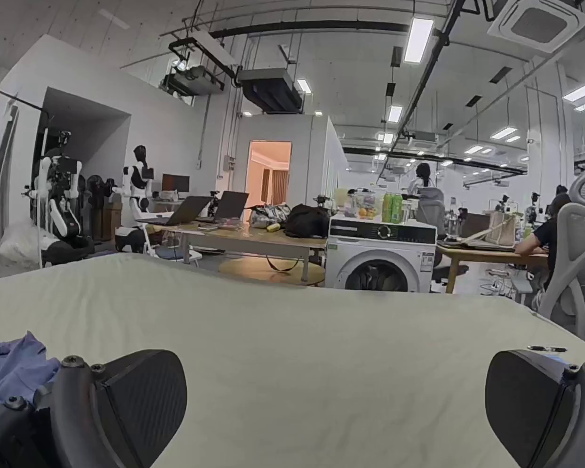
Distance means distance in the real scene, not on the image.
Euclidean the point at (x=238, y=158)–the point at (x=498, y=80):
7.9 meters
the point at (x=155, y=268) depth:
1.2 meters
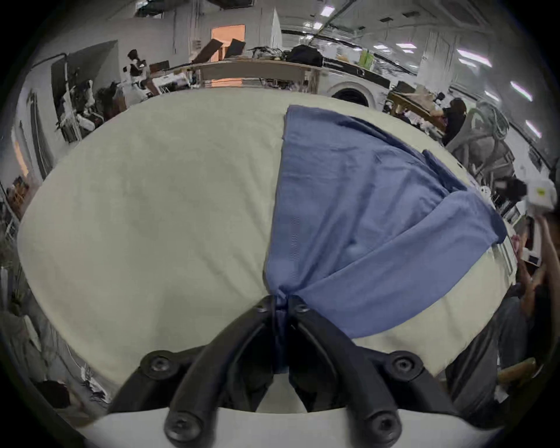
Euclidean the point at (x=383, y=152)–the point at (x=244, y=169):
0.3 meters
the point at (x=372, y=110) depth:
0.7 meters
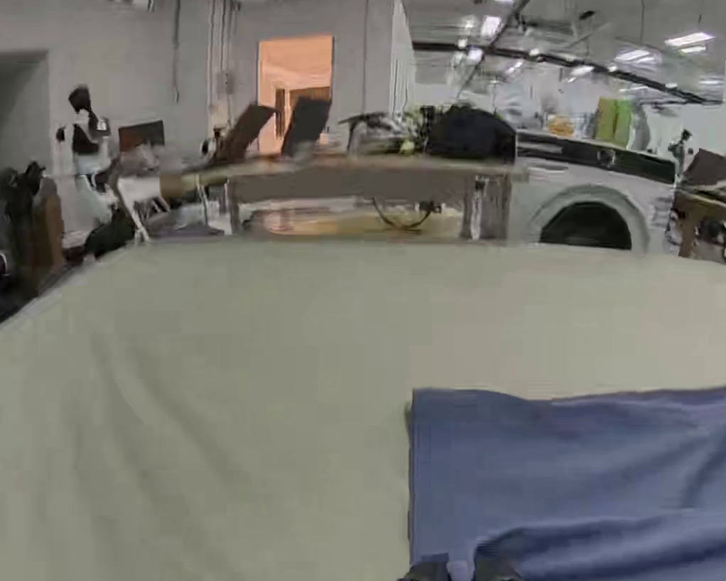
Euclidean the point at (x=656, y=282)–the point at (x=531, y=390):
0.5 meters
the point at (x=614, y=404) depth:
0.3 meters
